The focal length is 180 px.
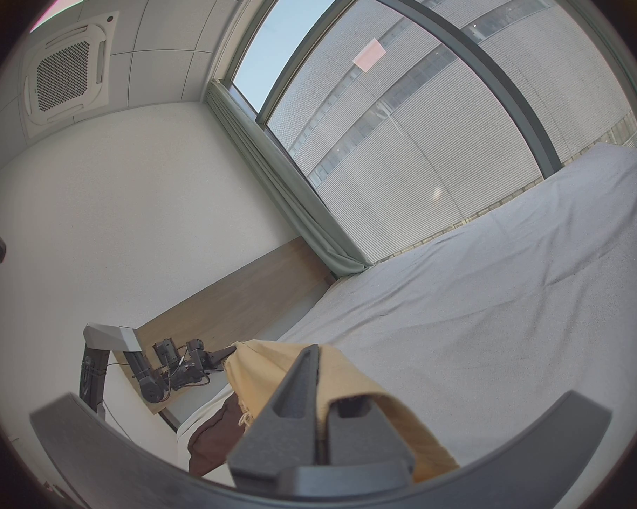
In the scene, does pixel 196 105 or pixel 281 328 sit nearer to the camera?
pixel 281 328

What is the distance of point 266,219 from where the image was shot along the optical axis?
1.404m

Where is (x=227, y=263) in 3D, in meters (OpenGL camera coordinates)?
(-0.588, -0.059, -1.106)

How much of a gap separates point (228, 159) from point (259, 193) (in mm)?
445

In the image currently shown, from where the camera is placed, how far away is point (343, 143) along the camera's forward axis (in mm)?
1136

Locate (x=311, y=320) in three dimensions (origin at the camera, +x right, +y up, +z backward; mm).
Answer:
(-39, -358, -951)

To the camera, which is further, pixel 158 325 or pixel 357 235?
pixel 357 235

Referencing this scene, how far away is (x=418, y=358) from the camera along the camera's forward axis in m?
0.320

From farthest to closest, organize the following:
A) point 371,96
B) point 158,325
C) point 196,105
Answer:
1. point 196,105
2. point 371,96
3. point 158,325

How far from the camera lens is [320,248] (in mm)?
1345

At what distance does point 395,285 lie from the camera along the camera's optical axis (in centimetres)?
73.5

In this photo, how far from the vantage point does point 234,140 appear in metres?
1.415

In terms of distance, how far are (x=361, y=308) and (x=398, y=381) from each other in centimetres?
44.2

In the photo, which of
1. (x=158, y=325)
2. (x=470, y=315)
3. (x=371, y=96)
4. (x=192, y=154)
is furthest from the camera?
(x=192, y=154)

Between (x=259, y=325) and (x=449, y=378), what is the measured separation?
0.995m

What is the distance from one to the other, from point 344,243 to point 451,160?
2.856 ft

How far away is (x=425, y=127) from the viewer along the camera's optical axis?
80.4cm

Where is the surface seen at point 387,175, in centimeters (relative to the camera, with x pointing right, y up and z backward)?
(43.8, 50.1, -105.8)

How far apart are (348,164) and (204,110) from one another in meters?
1.730

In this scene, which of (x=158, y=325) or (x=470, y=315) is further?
(x=158, y=325)

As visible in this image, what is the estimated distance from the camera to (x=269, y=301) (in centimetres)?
112.0

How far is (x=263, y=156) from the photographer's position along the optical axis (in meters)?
1.335

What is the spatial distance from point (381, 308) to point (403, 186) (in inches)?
30.98
